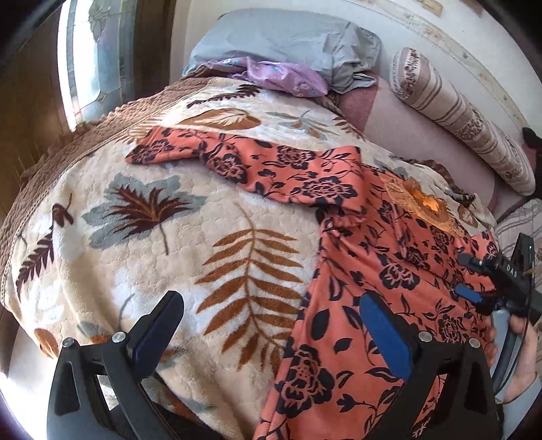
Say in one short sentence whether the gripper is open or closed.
The gripper is open.

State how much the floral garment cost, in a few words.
Can't tell from the photo

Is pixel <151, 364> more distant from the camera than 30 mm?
yes

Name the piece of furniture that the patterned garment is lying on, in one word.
Bed

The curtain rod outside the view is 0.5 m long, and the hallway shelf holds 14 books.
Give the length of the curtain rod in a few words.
0.5 m

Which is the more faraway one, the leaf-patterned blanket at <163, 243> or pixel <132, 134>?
pixel <132, 134>

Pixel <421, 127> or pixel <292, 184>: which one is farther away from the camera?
pixel <421, 127>

